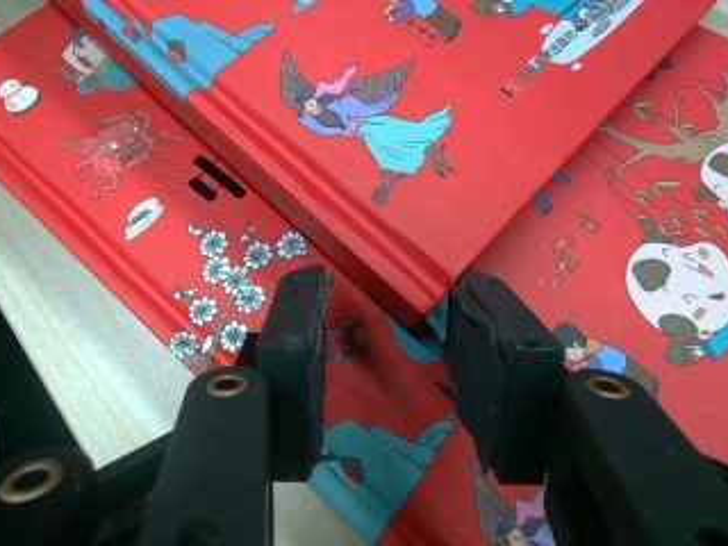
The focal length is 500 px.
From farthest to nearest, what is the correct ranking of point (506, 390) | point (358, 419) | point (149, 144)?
point (149, 144) > point (358, 419) > point (506, 390)

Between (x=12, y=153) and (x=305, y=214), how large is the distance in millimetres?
92

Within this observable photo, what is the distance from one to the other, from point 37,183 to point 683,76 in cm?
17.5

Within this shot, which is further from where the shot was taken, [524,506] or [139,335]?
[139,335]

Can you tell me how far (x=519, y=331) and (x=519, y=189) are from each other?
0.036 meters

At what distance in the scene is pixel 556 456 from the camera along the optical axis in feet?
0.226

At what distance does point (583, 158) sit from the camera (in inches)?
4.86

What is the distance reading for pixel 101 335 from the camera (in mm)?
140

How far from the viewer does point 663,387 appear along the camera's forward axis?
98 mm

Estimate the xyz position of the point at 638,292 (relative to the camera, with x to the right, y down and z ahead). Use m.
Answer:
(0.060, 0.004, 0.110)

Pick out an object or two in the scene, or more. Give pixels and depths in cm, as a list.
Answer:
- top red book [408, 117]: 10.2 cm

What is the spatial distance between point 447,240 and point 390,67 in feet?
0.143

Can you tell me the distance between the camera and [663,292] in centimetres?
12.1

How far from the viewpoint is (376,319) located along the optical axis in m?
0.100

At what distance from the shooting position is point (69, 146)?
122 mm

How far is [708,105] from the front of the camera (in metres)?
0.141

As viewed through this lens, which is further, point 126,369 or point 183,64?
point 126,369

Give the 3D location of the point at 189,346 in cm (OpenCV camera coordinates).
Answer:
(-3.5, 1.5, 9.7)
